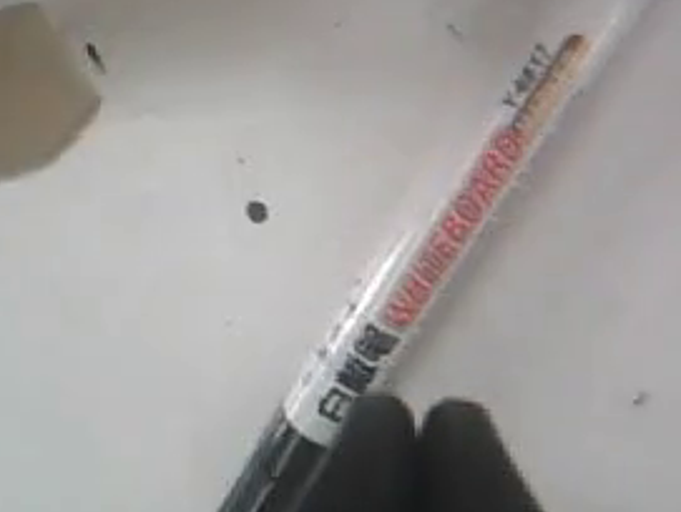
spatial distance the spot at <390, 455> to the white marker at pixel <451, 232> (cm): 10.1
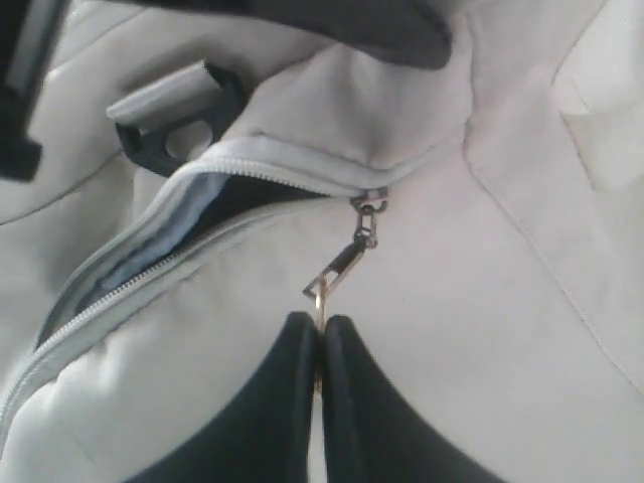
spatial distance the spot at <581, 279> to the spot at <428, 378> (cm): 7.7
